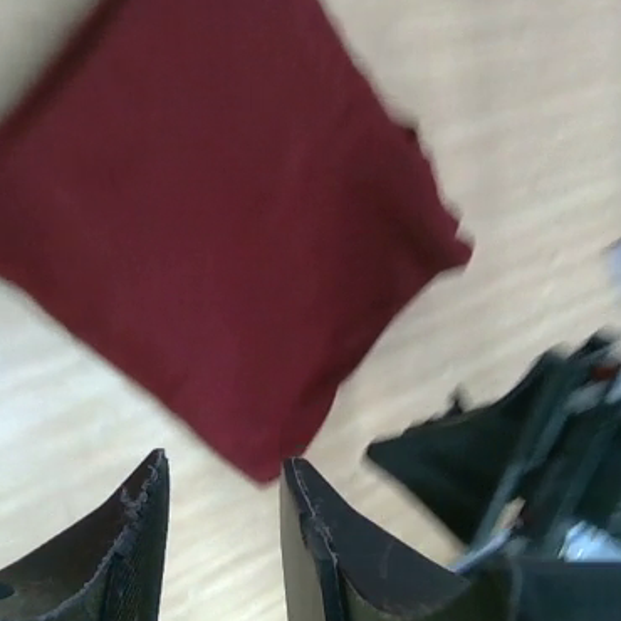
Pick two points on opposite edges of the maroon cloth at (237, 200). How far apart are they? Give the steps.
Real size ≈ 23.9 cm
Edges: (61, 57), (386, 322)
Size in pixels = √((386 - 61)² + (322 - 57)²) = 419 px
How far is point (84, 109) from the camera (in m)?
0.30
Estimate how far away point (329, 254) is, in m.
0.39
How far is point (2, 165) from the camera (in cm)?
28.6
